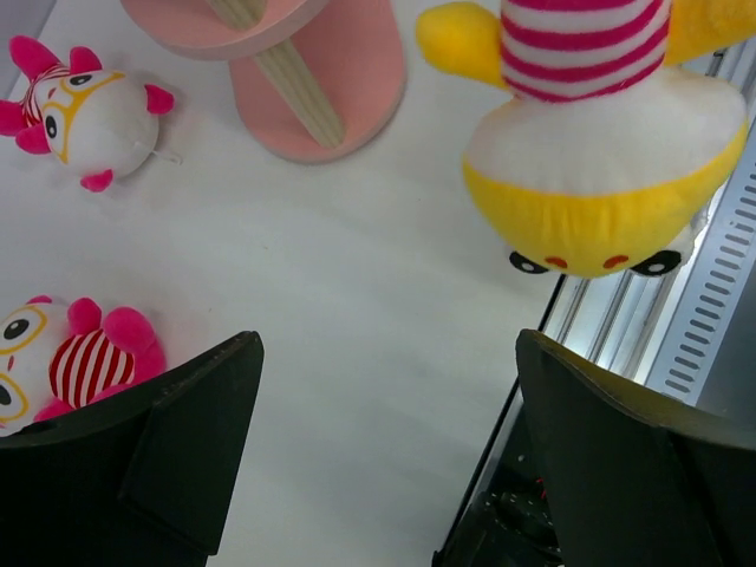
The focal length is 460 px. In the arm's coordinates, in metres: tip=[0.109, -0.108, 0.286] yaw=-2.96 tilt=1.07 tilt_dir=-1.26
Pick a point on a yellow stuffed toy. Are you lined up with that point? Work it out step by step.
Yellow stuffed toy: pixel (594, 170)
Spot straight below the gripper: (464, 359)
Gap right in the image ~ 0.075 m
Gap up in the image ~ 0.070 m
Image right, in the arm's axes = (cos(yaw), sin(yaw)) = (cos(-2.96), sin(-2.96)) = (-0.984, -0.181)
Image up, in the arm's axes = (-sin(yaw), cos(yaw)) = (0.181, -0.984)
Move = gap right * image right + gap up * image up = 0.075 * (-0.984, -0.181) + 0.070 * (0.181, -0.984) = (-0.061, -0.082) m
Goal = tip + move = (0.109, -0.108) + (-0.061, -0.082) = (0.048, -0.190) m
Distance to move = sqrt((-0.061)**2 + (-0.082)**2) = 0.102 m
Lined up (within 0.02 m)? 0.102 >= 0.02, so no
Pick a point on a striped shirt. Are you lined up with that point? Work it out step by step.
Striped shirt: pixel (568, 50)
Spot straight below the gripper: (464, 359)
Gap right in the image ~ 0.064 m
Gap up in the image ~ 0.107 m
Image right, in the arm's axes = (cos(yaw), sin(yaw)) = (cos(-2.96), sin(-2.96)) = (-0.984, -0.181)
Image up, in the arm's axes = (-sin(yaw), cos(yaw)) = (0.181, -0.984)
Move = gap right * image right + gap up * image up = 0.064 * (-0.984, -0.181) + 0.107 * (0.181, -0.984) = (-0.044, -0.117) m
Goal = tip + move = (0.109, -0.108) + (-0.044, -0.117) = (0.065, -0.225) m
Distance to move = sqrt((-0.044)**2 + (-0.117)**2) = 0.125 m
Lined up (within 0.02 m)? 0.125 >= 0.02, so no
